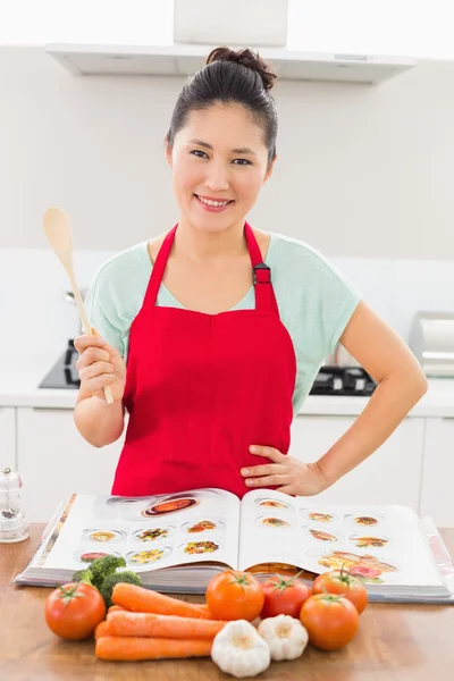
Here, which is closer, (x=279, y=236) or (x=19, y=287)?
(x=279, y=236)

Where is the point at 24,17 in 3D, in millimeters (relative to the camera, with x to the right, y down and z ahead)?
(-719, -1147, 2934)

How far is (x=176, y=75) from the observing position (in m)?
2.79

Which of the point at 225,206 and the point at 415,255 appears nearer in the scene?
the point at 225,206

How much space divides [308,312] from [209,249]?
0.23m

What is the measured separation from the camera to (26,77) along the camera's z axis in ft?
9.12

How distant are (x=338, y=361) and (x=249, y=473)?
1.40 meters

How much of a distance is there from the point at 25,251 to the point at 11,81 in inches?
23.9

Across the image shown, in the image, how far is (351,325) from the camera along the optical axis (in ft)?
5.20

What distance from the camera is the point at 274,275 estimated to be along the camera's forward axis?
1.59 m

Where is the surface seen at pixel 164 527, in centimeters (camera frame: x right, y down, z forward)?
(-10, 28, 125)

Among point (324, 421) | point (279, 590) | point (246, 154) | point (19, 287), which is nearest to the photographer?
point (279, 590)

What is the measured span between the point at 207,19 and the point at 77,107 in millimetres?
553

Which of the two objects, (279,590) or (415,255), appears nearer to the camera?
(279,590)

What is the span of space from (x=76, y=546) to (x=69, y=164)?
192 cm

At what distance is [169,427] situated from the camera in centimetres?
157

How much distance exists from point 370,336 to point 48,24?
1983mm

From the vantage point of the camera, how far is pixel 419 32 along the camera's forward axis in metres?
3.00

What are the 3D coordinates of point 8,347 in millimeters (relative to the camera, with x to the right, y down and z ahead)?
(-820, 28, 3102)

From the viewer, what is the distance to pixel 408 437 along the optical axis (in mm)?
2596

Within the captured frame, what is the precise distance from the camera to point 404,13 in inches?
117

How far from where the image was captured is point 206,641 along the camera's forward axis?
3.22 ft

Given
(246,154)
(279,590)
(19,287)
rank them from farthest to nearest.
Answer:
(19,287) > (246,154) > (279,590)
